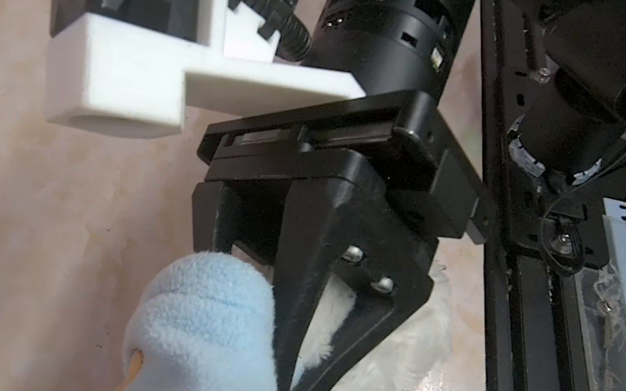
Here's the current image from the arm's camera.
The spot at (220,214) is at a depth of 17.3cm.
The spot at (262,184) is at a depth of 16.7cm.
The spot at (332,264) is at a depth of 14.5cm.
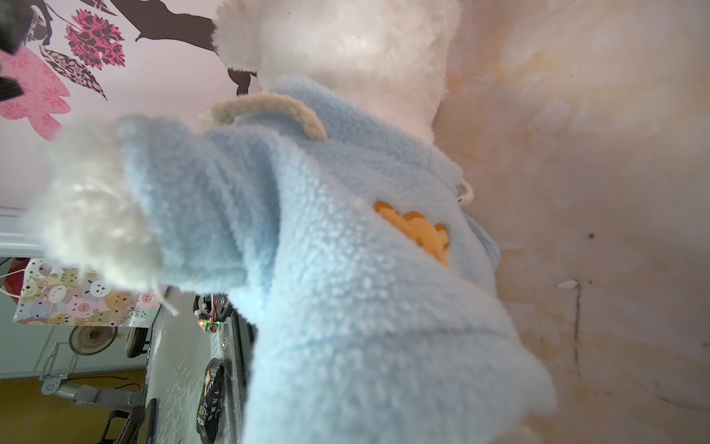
The spot at (166,429) is at a depth of 42.5cm.
The spot at (283,44) is at a depth of 10.9cm.
The spot at (536,299) is at a depth of 11.4cm.
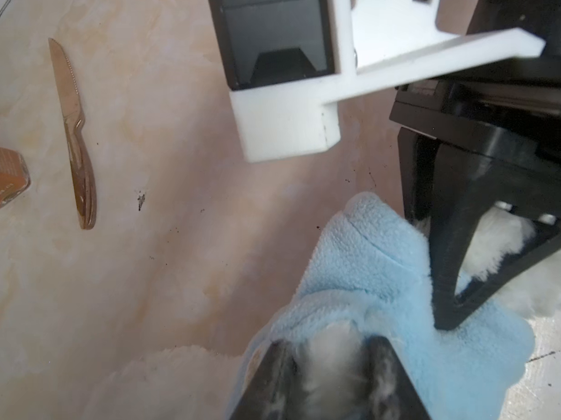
The spot at (95,7) is at a depth of 35.9cm.
The spot at (133,28) is at a depth of 33.7cm.
The spot at (82,126) is at a depth of 32.6cm.
